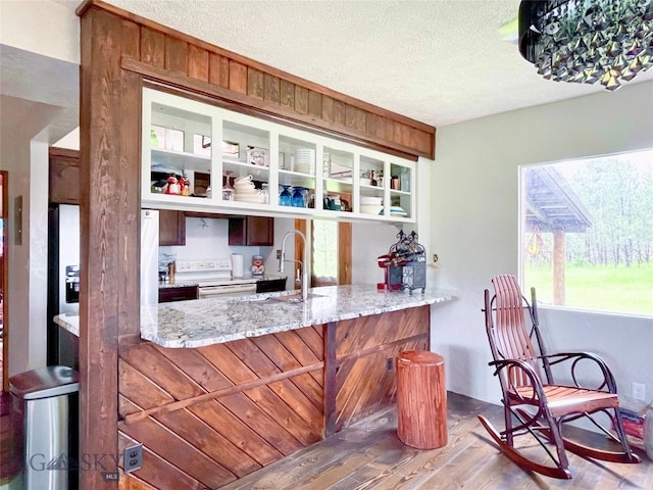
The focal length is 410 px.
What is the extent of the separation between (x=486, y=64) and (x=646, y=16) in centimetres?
140

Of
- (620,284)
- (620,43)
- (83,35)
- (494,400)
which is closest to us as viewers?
(620,43)

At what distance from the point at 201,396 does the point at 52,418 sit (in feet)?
2.24

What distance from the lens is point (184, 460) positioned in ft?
7.09

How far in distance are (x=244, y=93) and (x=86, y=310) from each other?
1.46 m

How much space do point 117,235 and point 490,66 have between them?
7.64 ft

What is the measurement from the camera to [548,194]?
3.27 m

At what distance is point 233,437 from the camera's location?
92.5 inches

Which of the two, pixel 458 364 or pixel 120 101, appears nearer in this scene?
pixel 120 101

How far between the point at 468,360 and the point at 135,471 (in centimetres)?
273

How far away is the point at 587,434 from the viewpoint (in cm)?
291

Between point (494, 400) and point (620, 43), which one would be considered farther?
point (494, 400)

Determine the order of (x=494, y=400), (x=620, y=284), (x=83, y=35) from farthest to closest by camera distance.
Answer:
(x=494, y=400)
(x=620, y=284)
(x=83, y=35)

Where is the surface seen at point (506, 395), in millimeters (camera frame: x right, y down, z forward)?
(1169, 977, 2656)

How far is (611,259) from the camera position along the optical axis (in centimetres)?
296

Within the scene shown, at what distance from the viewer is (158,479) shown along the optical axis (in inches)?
82.0

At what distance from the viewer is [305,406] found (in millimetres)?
2717

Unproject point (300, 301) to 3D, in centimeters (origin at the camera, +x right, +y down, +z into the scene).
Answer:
(-19, 42, 306)

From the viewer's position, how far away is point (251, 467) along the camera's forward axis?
243 centimetres

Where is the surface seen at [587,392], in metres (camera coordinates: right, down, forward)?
(1.63, 0.92, 2.56)

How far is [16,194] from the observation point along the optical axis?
11.8 ft

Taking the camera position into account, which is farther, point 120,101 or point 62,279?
point 62,279

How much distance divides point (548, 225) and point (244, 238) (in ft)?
12.3
